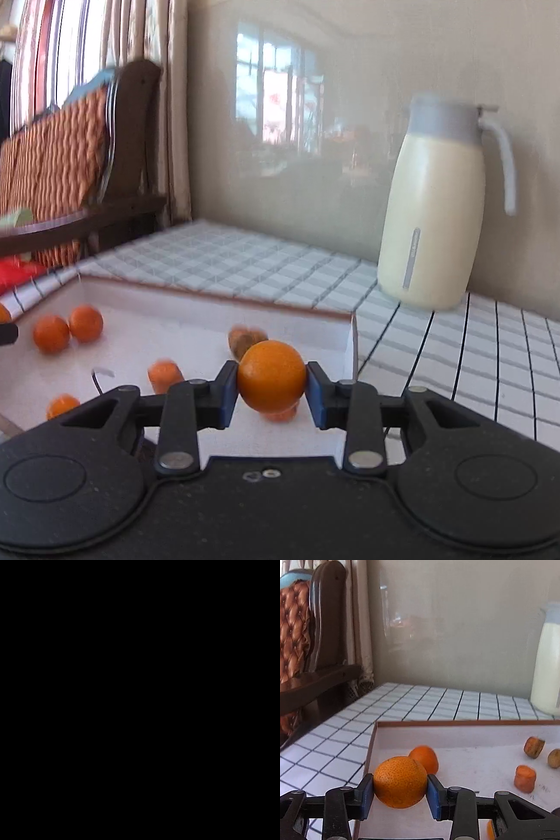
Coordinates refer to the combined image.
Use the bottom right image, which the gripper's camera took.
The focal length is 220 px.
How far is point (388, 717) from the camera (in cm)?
43.8
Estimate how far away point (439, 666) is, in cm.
63.3
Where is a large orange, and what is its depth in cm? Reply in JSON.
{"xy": [400, 781], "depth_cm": 13.2}
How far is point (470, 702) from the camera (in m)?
0.510
